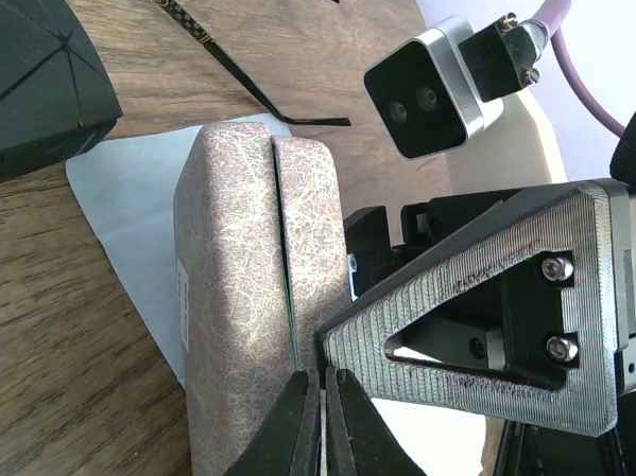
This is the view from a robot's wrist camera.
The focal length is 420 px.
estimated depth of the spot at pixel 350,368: 0.09 meters
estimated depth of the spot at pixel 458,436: 0.30 meters
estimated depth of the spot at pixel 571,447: 0.36 meters
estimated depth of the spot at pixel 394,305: 0.10 meters
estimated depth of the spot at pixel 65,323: 0.13 meters
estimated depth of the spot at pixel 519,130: 0.15 meters
